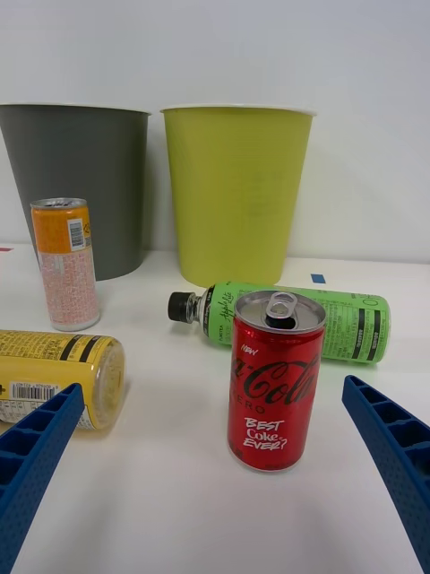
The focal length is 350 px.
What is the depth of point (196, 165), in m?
0.422
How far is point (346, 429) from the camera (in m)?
0.258
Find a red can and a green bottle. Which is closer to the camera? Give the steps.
Red can: pixel (277, 391), depth ≈ 19.2 cm
Green bottle: pixel (345, 325), depth ≈ 30.7 cm
Compare the depths: 19.2 < 30.7
Closer to the camera: red can
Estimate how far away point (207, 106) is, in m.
0.383
